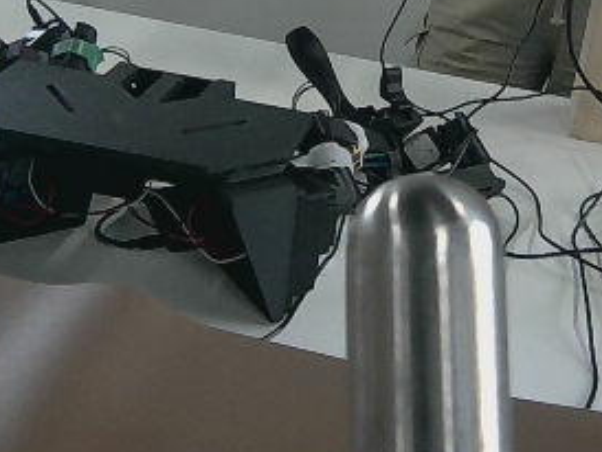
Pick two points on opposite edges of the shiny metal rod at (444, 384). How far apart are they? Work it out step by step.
Real span ≈ 2.0 cm
Edge pixels: (351, 388), (505, 383)
Span in pixels = √((505 − 351)² + (388 − 383)²) = 154 px
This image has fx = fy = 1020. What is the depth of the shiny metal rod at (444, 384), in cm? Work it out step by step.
Depth = focal length × real span / span in pixels = 1020 × 2.0 / 154 = 13.2 cm
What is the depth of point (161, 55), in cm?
117.2
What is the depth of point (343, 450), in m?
0.489
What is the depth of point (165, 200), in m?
0.791
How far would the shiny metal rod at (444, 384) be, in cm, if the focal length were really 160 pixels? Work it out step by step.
Depth = focal length × real span / span in pixels = 160 × 2.0 / 154 = 2.1 cm
